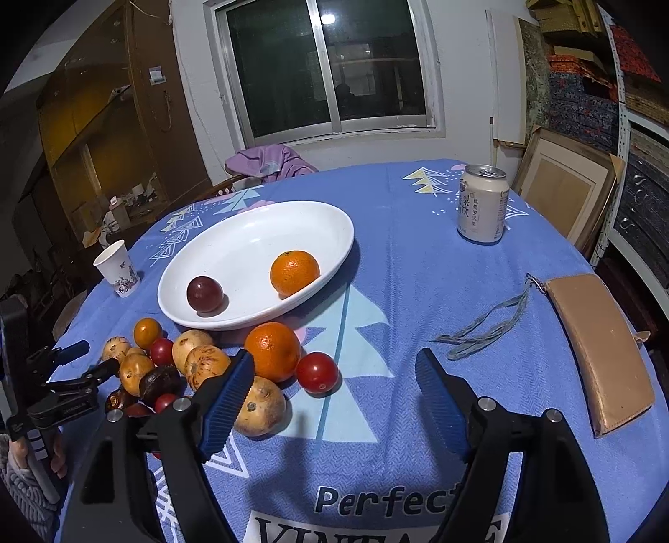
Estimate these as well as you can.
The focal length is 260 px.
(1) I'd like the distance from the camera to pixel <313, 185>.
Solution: ~52.1 cm
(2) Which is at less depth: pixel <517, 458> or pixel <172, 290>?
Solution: pixel <517, 458>
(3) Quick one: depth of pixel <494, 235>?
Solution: ~27.5 cm
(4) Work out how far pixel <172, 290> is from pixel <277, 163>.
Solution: ~92.4 cm
